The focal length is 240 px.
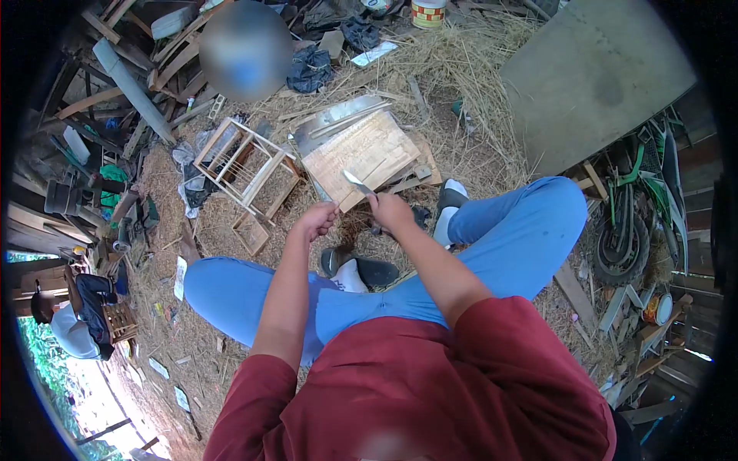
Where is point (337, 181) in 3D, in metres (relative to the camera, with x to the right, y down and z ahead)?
(-0.087, -0.140, 0.615)

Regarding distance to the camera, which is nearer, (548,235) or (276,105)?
(548,235)

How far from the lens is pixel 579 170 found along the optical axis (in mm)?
712

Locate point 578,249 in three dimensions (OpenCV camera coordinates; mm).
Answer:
(960, 70, 767)

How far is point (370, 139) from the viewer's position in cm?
63.5

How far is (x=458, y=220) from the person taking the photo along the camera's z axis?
0.671 metres

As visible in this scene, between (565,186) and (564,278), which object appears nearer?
(565,186)

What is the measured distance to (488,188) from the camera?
82.4cm

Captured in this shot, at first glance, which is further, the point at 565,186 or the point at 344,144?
the point at 344,144

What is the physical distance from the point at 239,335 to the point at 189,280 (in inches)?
6.56

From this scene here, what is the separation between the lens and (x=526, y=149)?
0.742 metres

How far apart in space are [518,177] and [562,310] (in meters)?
0.637

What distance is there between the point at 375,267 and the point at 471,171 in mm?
522

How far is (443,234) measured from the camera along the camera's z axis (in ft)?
2.409

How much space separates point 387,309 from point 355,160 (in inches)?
15.82

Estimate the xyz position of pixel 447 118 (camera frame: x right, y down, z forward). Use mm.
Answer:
(327, -490, 875)

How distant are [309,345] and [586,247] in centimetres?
120.4

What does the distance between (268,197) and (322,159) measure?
0.399m

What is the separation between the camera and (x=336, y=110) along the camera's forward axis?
0.673 m

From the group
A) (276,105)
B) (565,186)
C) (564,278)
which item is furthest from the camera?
(276,105)

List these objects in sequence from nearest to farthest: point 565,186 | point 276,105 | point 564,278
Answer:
point 565,186 → point 564,278 → point 276,105

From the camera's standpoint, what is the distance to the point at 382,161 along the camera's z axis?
63.4 cm

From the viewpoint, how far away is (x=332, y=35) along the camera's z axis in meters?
0.842
